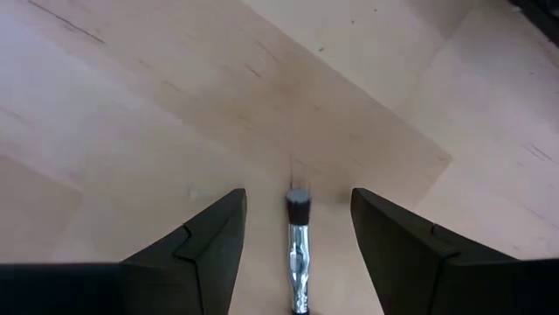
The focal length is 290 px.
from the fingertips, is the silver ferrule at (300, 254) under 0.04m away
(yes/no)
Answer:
Yes.
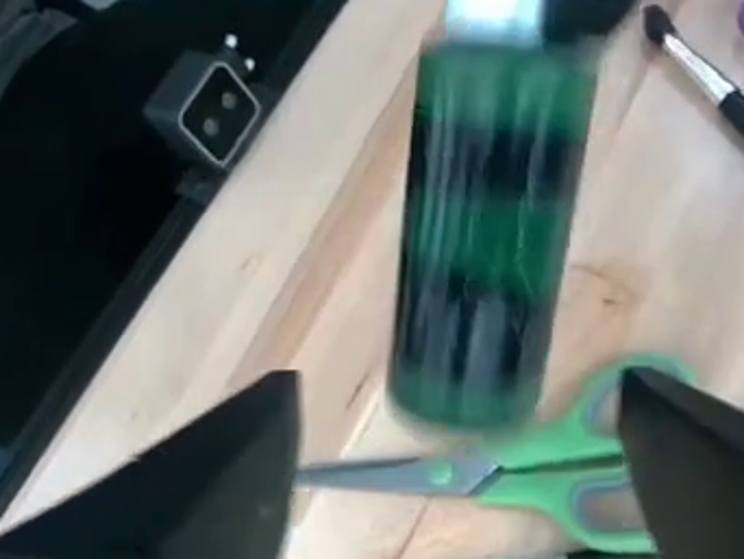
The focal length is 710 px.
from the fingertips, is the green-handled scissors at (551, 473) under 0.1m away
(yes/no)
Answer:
No.
